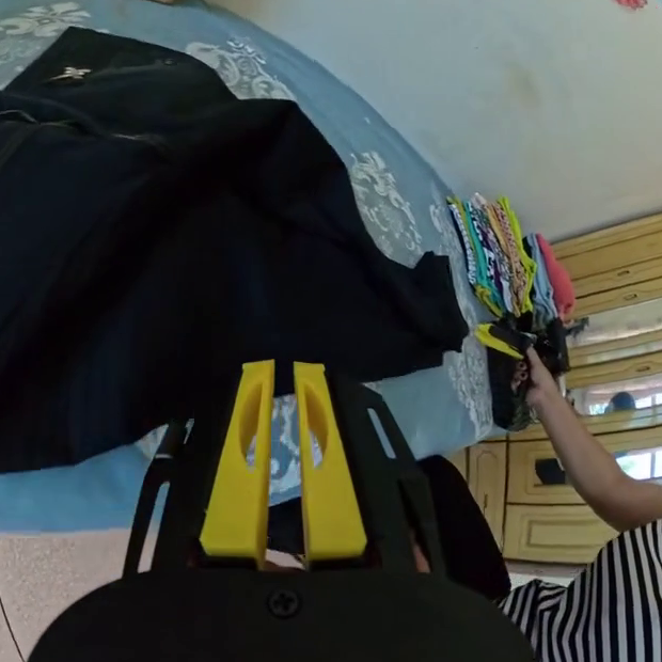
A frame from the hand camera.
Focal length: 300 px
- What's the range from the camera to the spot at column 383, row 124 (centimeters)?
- around 75.1 cm
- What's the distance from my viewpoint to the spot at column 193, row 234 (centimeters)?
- around 23.4 cm
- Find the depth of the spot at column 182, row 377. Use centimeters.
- around 19.4 cm
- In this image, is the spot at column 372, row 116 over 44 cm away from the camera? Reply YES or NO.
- YES
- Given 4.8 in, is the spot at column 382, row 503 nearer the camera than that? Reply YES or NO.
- YES
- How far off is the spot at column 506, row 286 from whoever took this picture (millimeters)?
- around 849 mm
